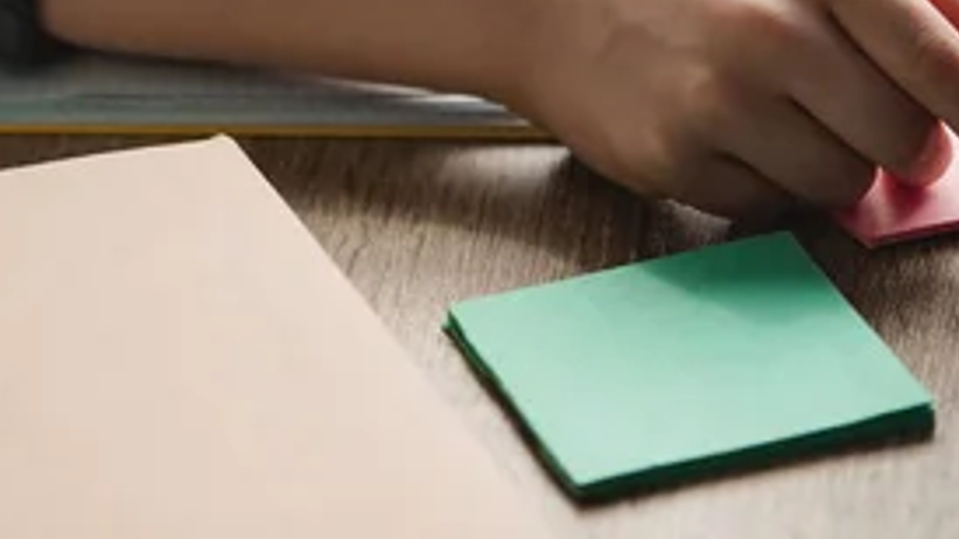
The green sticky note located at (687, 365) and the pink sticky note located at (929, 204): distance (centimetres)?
8.4 cm

